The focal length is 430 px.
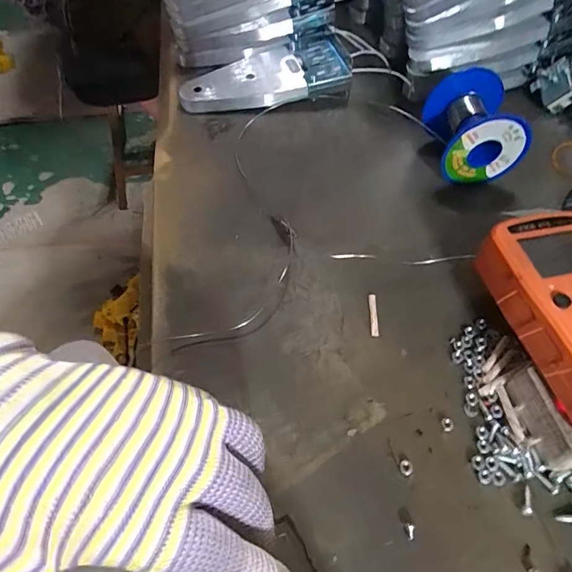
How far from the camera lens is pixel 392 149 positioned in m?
0.399

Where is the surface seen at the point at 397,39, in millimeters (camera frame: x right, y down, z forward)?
(117, -260, 457)

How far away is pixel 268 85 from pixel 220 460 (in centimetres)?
35.1

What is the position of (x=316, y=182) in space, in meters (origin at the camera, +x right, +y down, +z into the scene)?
(0.025, -0.084, 0.350)

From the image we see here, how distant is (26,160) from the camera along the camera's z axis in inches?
58.23

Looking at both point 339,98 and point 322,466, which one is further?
point 339,98

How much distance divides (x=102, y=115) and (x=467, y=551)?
1702 millimetres

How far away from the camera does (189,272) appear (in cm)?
30.8

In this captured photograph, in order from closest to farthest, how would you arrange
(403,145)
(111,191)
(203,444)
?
(203,444) → (403,145) → (111,191)

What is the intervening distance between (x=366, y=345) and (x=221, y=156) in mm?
215

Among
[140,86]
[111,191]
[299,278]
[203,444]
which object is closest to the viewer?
[203,444]

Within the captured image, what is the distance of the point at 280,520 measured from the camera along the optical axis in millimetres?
223

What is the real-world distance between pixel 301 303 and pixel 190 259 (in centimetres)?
8.8

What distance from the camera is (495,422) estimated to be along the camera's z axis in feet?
0.819

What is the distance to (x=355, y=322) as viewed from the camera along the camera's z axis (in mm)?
286

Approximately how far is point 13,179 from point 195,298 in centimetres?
145.6

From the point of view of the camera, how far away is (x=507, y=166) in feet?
1.129

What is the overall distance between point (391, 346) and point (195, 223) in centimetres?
17.5

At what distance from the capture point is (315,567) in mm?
214

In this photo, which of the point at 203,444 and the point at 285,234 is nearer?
the point at 203,444

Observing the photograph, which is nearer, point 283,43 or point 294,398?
point 294,398

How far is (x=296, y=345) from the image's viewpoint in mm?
277

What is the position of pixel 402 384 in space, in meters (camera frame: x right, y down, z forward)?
(0.072, 0.061, 0.267)
